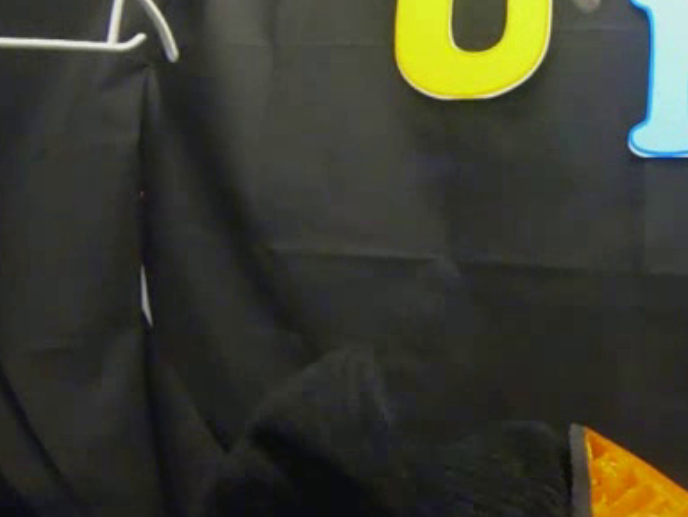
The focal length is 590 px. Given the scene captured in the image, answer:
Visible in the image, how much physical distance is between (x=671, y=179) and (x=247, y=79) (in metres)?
0.730

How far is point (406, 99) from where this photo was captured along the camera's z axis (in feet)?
2.727

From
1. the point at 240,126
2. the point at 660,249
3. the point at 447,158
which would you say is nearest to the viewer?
the point at 660,249

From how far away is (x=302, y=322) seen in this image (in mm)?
969

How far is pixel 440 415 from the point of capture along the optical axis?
0.856m

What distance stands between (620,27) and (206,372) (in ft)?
3.254

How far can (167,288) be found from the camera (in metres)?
1.107

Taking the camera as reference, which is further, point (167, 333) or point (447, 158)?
point (167, 333)

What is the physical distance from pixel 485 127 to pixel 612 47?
22.1 cm

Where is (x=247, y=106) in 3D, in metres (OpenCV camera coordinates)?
(-0.183, -0.289, 0.977)

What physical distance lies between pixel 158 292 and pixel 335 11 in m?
0.681

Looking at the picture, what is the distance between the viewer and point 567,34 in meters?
0.687

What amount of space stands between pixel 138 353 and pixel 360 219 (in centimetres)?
58.2

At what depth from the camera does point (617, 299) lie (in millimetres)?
682

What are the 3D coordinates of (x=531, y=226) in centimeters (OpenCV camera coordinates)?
(25.4, -4.9, 74.5)

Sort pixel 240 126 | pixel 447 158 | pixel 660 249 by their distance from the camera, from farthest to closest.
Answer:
pixel 240 126
pixel 447 158
pixel 660 249

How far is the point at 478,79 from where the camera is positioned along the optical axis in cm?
76.9

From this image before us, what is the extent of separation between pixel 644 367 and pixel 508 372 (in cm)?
19.6

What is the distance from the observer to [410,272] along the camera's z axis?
0.856 metres

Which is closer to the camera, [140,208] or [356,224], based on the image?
[356,224]

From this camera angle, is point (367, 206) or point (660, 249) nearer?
point (660, 249)

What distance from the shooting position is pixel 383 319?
88.9cm

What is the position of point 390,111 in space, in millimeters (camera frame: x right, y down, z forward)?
(64, -251, 848)
